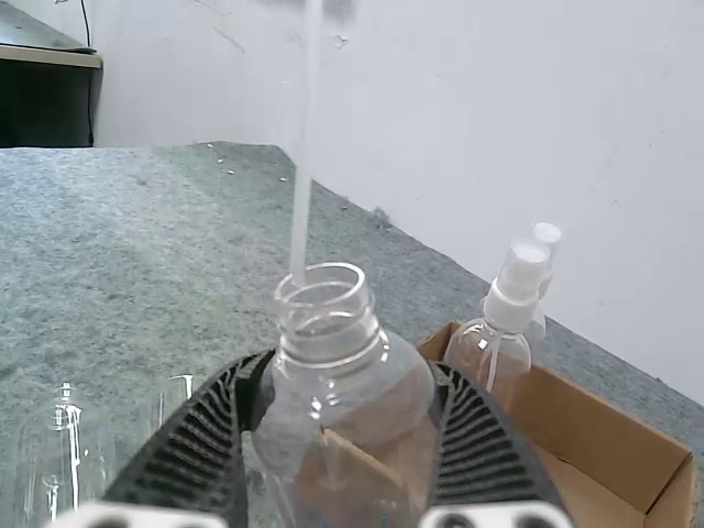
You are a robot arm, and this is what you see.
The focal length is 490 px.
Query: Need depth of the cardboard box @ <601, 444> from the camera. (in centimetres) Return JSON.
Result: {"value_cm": 31}
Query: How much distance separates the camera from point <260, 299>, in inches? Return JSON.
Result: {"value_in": 16}
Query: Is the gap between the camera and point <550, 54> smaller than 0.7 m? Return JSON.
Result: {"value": true}
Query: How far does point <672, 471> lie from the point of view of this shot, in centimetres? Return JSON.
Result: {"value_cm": 29}
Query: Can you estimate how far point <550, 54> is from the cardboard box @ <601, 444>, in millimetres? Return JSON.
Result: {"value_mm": 350}
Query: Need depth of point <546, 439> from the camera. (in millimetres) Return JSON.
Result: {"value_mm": 329}
